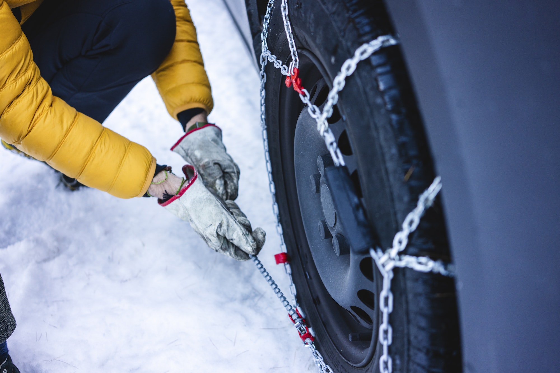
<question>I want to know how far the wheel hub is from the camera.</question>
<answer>23.0 inches</answer>
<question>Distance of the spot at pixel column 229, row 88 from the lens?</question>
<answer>45.5 inches</answer>
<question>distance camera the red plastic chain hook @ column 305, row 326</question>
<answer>25.9 inches</answer>
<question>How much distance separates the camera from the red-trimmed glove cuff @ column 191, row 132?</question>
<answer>32.3 inches</answer>
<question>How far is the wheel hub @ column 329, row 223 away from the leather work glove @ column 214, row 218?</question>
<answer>8.6 inches</answer>
